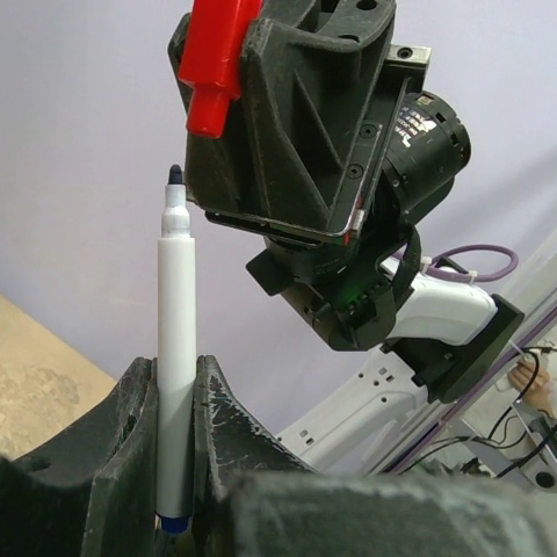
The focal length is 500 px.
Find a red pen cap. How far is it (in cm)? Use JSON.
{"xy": [217, 45], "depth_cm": 11.3}
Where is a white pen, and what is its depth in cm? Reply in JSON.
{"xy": [175, 244], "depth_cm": 11.2}
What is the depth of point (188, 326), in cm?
11.3
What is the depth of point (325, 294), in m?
0.299
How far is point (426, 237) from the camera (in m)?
0.790
